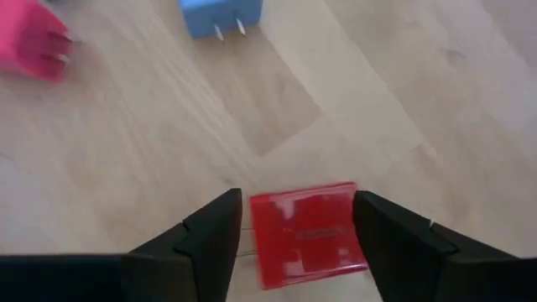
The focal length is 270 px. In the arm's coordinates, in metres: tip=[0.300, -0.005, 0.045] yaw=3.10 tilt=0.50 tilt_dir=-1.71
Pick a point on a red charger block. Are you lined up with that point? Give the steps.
Red charger block: pixel (306, 240)
Going straight down, the gripper lands at: (285, 195)
Gap right in the picture ≈ 0.011 m
Gap up in the picture ≈ -0.023 m
Picture right, in the arm's axes = (cos(yaw), sin(yaw)) = (cos(3.10), sin(3.10)) = (-0.999, 0.042)
Picture up, in the arm's axes = (-sin(yaw), cos(yaw)) = (-0.042, -0.999)
Move = gap right * picture right + gap up * picture up = 0.011 * (-0.999, 0.042) + (-0.023) * (-0.042, -0.999) = (-0.010, 0.023) m
Target = tip + move = (0.300, -0.005) + (-0.010, 0.023) = (0.290, 0.018) m
Distance to move = sqrt((-0.010)^2 + 0.023^2) = 0.025 m
Lined up (within 0.02 m)? 0.025 >= 0.02, so no
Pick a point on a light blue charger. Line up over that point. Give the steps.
Light blue charger: pixel (213, 17)
Going straight down, the gripper lands at: (285, 195)
Gap right in the picture ≈ -0.041 m
Gap up in the picture ≈ 0.099 m
Picture right, in the arm's axes = (cos(yaw), sin(yaw)) = (cos(3.10), sin(3.10)) = (-0.999, 0.042)
Picture up, in the arm's axes = (-sin(yaw), cos(yaw)) = (-0.042, -0.999)
Move = gap right * picture right + gap up * picture up = -0.041 * (-0.999, 0.042) + 0.099 * (-0.042, -0.999) = (0.037, -0.101) m
Target = tip + move = (0.300, -0.005) + (0.037, -0.101) = (0.337, -0.106) m
Distance to move = sqrt(0.037^2 + (-0.101)^2) = 0.108 m
Lined up before moving (within 0.02 m)? 0.108 >= 0.02, so no
